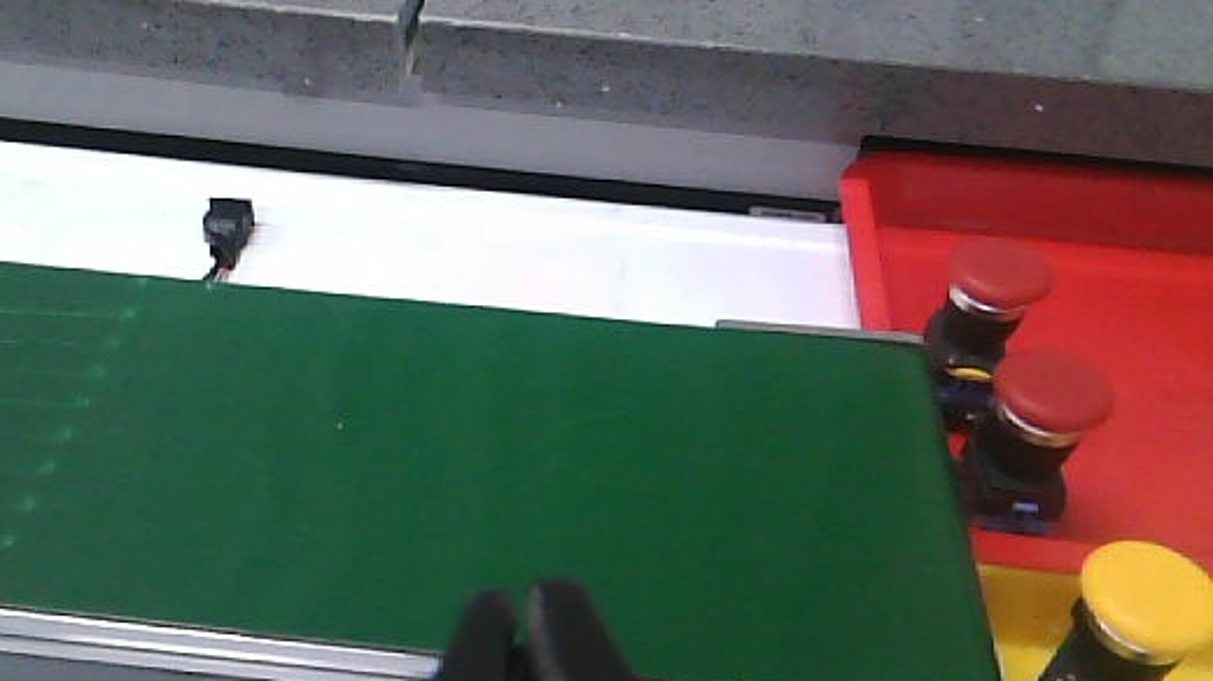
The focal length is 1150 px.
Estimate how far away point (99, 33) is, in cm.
56.1
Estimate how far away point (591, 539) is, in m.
0.348
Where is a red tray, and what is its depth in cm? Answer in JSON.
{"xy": [1155, 253], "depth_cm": 56.9}
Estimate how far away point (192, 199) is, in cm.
58.7
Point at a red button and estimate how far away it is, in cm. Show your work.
Pixel: (1050, 390)
Edge pixels: (997, 391), (1111, 391)
Apparent span = 1111 - 997 = 114 px
True span ≈ 3.7 cm
Distance from the camera = focal length * true span / apparent span = 1150 * 3.7 / 114 = 37.3 cm
